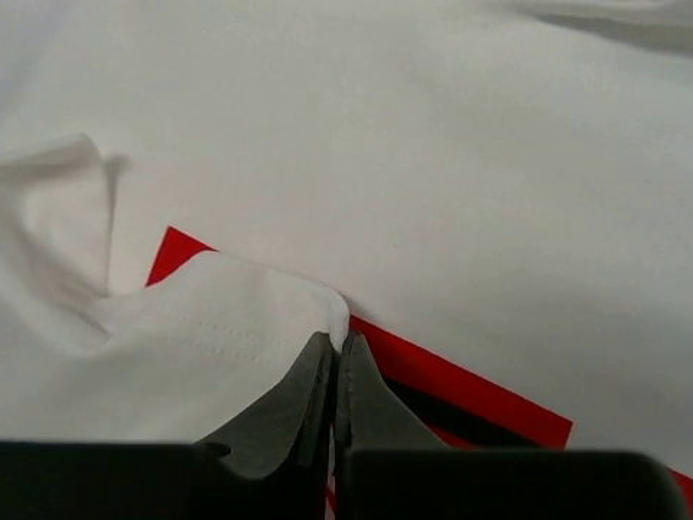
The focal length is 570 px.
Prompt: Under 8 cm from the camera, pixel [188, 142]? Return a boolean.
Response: False

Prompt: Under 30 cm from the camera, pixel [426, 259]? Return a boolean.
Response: True

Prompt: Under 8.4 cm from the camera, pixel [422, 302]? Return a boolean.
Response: False

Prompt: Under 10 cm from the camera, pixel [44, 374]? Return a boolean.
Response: False

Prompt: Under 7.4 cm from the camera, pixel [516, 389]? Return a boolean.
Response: False

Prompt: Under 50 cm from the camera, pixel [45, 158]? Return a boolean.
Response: True

